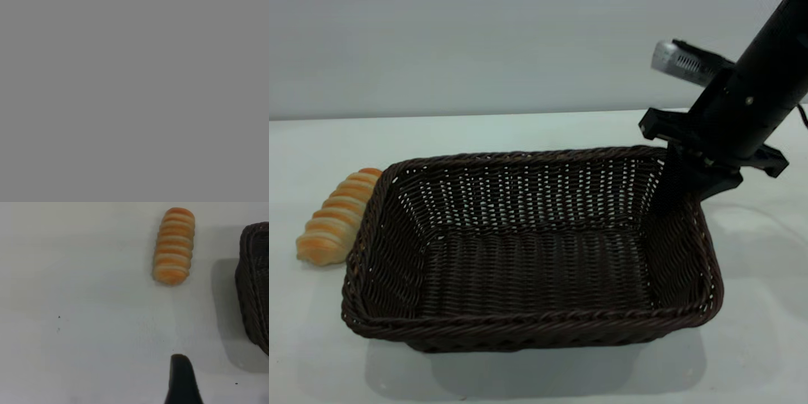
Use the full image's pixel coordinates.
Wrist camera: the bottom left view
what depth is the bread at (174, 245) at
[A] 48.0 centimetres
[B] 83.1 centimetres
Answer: A
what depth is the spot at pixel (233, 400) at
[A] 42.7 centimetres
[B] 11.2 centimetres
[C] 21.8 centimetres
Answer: A
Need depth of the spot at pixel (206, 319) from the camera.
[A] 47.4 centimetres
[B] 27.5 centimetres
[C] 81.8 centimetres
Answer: A
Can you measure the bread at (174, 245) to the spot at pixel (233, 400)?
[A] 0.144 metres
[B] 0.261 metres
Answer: B
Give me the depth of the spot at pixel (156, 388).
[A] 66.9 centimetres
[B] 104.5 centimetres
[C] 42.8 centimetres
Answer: C
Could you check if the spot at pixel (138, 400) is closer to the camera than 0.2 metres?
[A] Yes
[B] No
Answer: B
